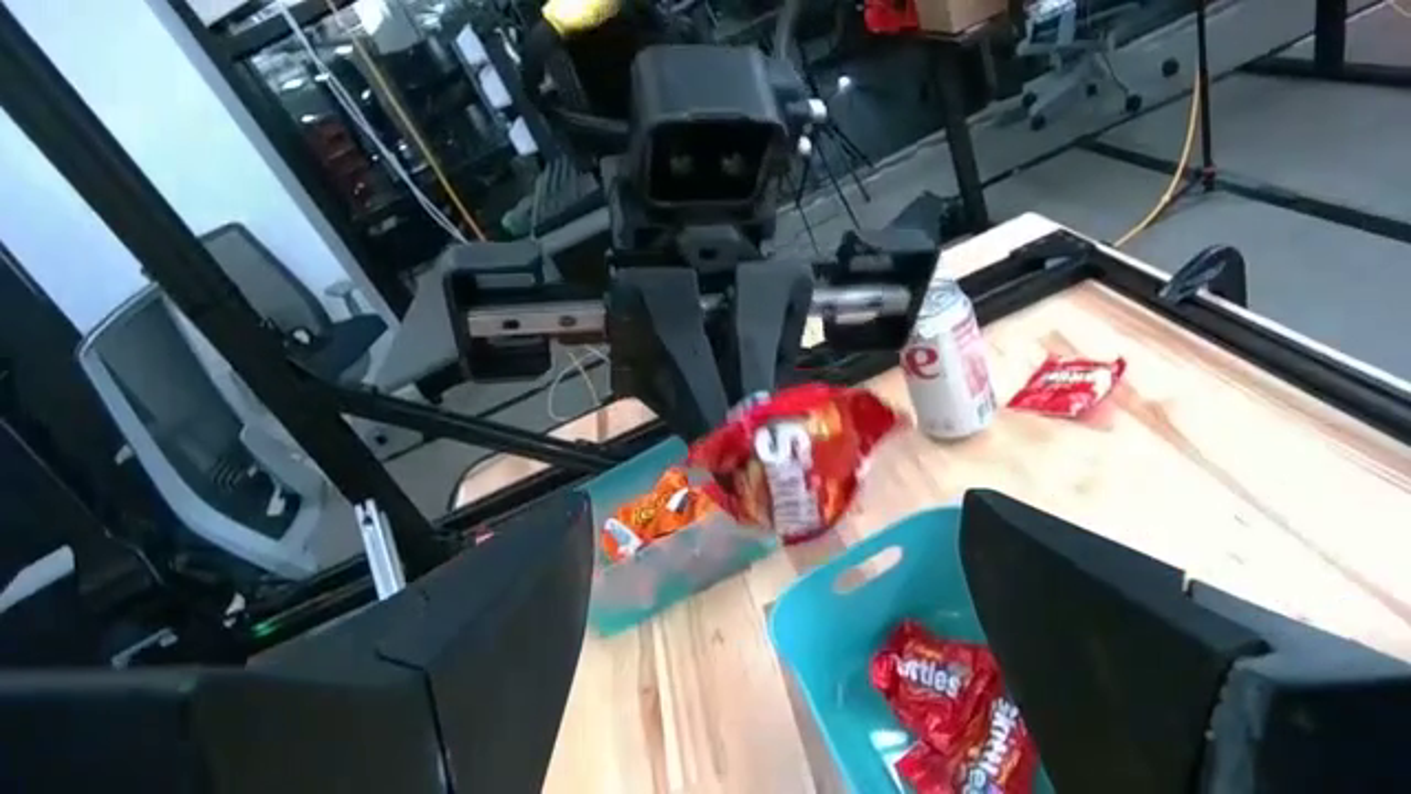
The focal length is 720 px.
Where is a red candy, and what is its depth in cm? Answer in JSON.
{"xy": [785, 453], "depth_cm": 18.9}
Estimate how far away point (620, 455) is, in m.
0.72
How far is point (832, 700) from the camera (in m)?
0.43
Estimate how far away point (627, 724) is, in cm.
49.1
